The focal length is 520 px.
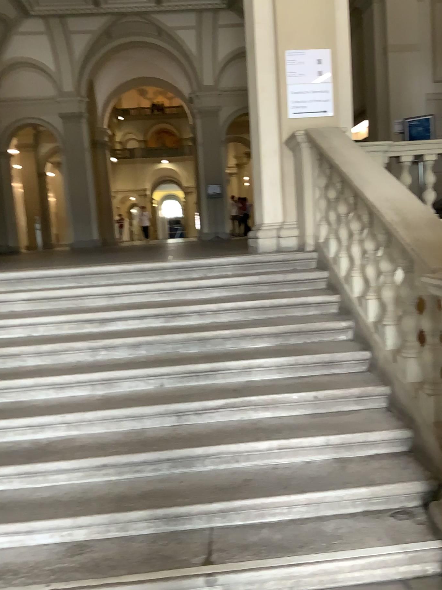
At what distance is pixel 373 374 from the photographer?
3298 millimetres

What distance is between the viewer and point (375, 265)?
3181 millimetres

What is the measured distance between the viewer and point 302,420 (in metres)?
2.94

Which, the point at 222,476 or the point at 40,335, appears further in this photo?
the point at 40,335

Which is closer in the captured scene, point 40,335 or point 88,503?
point 88,503

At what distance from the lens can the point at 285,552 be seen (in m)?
2.29

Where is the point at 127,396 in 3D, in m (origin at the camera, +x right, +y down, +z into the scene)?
(-0.57, 0.62, 3.20)

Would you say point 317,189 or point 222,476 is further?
point 317,189

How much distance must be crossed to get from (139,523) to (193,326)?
156cm

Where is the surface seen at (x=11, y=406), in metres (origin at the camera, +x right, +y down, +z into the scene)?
(-1.27, 0.67, 3.15)

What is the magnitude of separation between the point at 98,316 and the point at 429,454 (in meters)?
2.40

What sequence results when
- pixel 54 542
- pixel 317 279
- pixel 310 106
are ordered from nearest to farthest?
1. pixel 54 542
2. pixel 317 279
3. pixel 310 106

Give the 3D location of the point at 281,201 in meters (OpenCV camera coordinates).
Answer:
(0.57, -0.88, 4.88)

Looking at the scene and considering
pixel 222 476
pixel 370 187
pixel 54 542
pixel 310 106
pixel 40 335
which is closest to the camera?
pixel 54 542

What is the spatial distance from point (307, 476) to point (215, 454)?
1.62 ft

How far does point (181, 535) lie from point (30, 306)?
2.29 meters

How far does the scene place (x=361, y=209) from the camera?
3485mm

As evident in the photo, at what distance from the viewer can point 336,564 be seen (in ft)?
7.30

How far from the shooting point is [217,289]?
4090 millimetres

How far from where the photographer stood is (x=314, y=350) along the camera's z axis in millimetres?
3518

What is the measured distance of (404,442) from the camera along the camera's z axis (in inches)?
110

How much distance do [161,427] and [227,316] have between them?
1108mm

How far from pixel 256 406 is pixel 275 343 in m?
0.63
